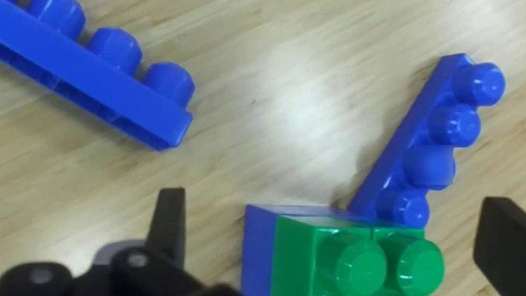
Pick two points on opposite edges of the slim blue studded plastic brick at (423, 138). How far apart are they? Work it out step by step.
Actual span ≈ 3.8 cm
Opposite edges: (400, 124), (453, 156)
Span in pixels = √((453 − 400)² + (156 − 124)²) = 62 px
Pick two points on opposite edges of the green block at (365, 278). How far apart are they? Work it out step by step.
Actual span ≈ 7.8 cm
Opposite edges: (272, 271), (439, 284)
Span in pixels = √((439 − 272)² + (284 − 271)²) = 168 px
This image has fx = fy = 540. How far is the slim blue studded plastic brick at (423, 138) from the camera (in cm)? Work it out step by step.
Distance from the camera = focal length × actual span ÷ span in pixels = 540 × 3.8 ÷ 62 = 33.1 cm
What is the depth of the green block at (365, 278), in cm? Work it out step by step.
Distance from the camera = focal length × actual span ÷ span in pixels = 540 × 7.8 ÷ 168 = 25.1 cm
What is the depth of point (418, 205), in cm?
31.5
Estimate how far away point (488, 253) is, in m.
0.153
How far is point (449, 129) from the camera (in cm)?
32.6
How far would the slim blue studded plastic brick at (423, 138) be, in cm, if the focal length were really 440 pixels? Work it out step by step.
Distance from the camera = focal length × actual span ÷ span in pixels = 440 × 3.8 ÷ 62 = 27.0 cm
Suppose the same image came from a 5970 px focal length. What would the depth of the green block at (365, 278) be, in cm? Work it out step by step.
Distance from the camera = focal length × actual span ÷ span in pixels = 5970 × 7.8 ÷ 168 = 277.2 cm
